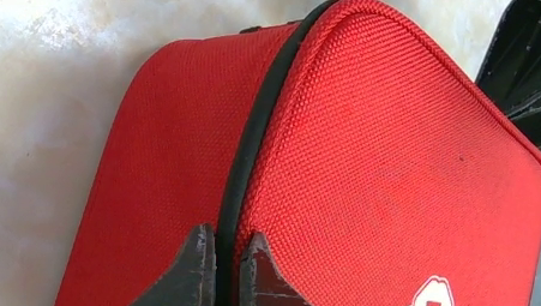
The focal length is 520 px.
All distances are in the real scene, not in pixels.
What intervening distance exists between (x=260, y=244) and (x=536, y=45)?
22.1 centimetres

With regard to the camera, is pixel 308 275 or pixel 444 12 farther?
pixel 444 12

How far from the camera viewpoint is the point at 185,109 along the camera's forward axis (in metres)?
0.17

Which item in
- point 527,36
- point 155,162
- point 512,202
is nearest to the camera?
point 155,162

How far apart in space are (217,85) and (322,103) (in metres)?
0.04

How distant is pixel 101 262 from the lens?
179 millimetres

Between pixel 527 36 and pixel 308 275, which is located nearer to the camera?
pixel 308 275

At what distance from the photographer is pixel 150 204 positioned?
6.69 inches

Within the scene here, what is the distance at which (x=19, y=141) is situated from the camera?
18.4 cm

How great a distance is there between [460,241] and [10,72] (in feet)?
0.62

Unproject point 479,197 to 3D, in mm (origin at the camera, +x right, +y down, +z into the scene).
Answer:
(89, 19, 231)

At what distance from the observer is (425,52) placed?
7.42 inches

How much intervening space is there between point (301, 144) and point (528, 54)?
0.19 meters

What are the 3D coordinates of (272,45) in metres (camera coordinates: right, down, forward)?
(0.000, -0.033, 0.163)

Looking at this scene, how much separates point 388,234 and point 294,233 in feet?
0.16

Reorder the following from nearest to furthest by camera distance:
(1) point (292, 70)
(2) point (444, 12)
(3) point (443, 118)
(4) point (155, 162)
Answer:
(1) point (292, 70) < (4) point (155, 162) < (3) point (443, 118) < (2) point (444, 12)

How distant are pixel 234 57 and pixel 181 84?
23 millimetres

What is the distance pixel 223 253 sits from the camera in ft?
0.39

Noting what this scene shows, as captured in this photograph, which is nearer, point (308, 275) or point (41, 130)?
point (308, 275)

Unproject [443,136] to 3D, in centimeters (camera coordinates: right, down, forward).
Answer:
(6.5, -0.6, 20.4)

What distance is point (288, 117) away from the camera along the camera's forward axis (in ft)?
0.47

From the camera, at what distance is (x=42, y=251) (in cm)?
19.2

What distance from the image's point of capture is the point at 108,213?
0.18 m
